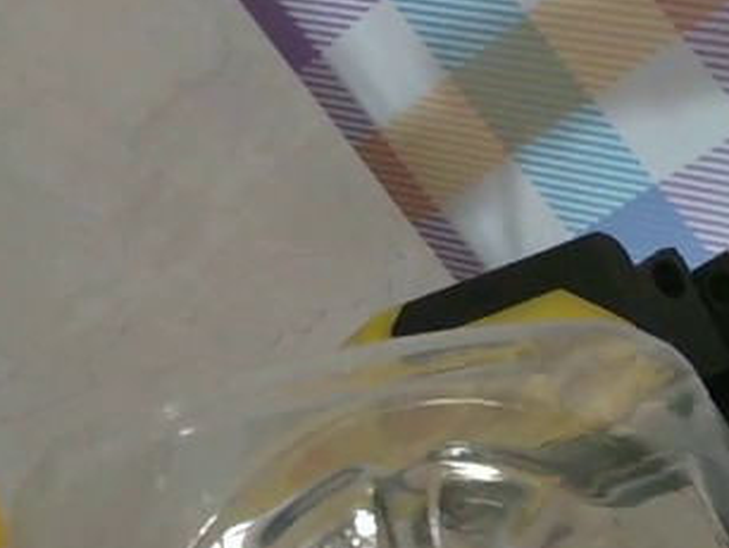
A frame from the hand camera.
Query: I need to know which of the surface at (468, 220) and the surface at (55, 103) is farther from the camera.
Result: the surface at (468, 220)
Query: Hey, which is nearer the camera, the surface at (91, 148) or the surface at (277, 187)?
Result: the surface at (91, 148)
Query: Of the two, the surface at (25, 284) and the surface at (494, 44), which one is farther back?
Result: the surface at (494, 44)
